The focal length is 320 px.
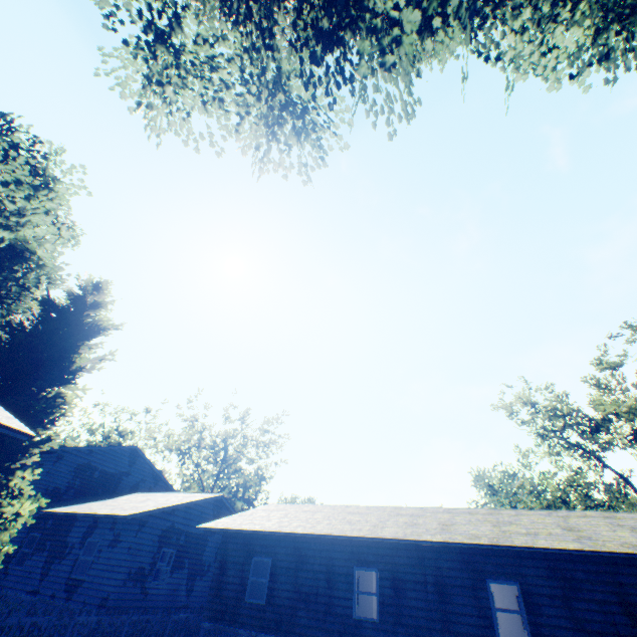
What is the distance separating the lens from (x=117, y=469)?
83.2ft

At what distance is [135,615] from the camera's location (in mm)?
13725

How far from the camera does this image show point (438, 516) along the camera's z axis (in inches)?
611

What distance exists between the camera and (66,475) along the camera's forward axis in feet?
72.8

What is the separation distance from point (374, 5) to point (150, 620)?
1042 inches

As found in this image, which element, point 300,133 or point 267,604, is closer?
point 267,604

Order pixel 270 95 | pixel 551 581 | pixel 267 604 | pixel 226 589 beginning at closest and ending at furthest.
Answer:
pixel 551 581 < pixel 267 604 < pixel 226 589 < pixel 270 95

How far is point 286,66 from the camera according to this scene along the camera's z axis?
16432 mm

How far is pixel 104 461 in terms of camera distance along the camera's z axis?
2464 cm

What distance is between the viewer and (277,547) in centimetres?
1510

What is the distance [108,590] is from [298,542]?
8731mm

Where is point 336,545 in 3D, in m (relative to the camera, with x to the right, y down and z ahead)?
(0.78, 9.98, 14.19)

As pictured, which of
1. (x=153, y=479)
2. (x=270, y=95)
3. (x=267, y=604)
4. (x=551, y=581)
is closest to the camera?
(x=551, y=581)

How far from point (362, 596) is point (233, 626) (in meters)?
10.4

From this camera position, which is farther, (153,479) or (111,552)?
(153,479)

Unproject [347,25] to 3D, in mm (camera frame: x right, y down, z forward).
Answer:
(1128, -11495, 12576)

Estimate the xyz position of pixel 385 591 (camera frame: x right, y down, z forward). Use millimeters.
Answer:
(2607, 10623, 12549)

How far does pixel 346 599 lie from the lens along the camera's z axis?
42.3 feet

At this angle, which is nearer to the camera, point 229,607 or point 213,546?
point 229,607

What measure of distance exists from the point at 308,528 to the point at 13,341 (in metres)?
16.2

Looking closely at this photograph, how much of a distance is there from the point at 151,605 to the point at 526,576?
16932mm

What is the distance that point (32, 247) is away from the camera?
699 inches

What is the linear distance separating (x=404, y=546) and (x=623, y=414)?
908 inches
